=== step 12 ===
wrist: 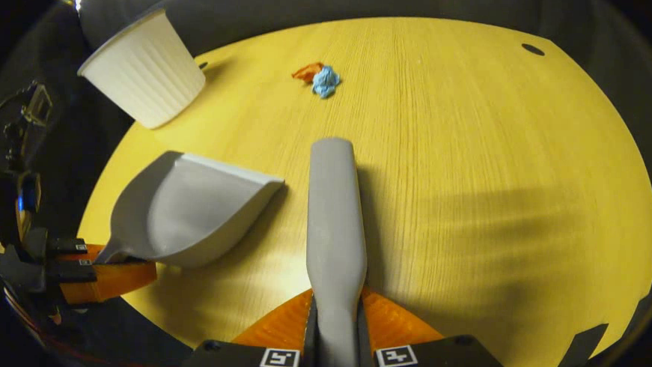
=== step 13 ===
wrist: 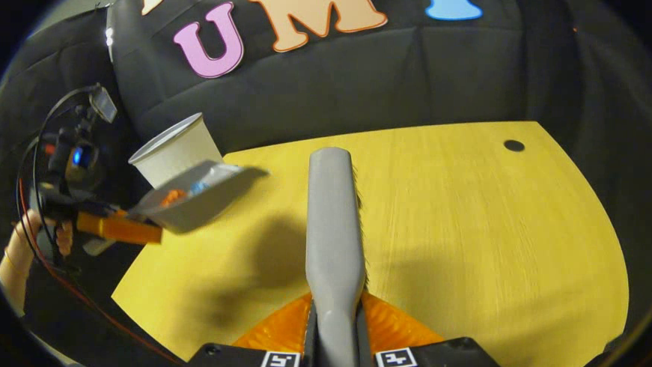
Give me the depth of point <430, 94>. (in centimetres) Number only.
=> 54
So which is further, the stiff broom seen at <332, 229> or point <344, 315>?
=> stiff broom seen at <332, 229>
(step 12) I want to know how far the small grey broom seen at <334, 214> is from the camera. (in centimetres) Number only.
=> 13
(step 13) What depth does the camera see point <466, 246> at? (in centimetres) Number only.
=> 26
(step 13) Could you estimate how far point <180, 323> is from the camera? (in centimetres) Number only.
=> 26
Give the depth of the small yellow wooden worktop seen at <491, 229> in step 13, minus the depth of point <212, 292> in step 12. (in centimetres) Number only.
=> 6
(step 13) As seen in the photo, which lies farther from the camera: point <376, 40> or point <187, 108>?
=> point <187, 108>
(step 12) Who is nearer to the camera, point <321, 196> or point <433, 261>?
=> point <321, 196>
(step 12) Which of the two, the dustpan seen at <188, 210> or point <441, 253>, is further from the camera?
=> dustpan seen at <188, 210>
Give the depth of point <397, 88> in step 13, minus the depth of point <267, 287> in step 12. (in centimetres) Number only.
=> 35
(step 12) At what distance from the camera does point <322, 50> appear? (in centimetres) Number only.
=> 41
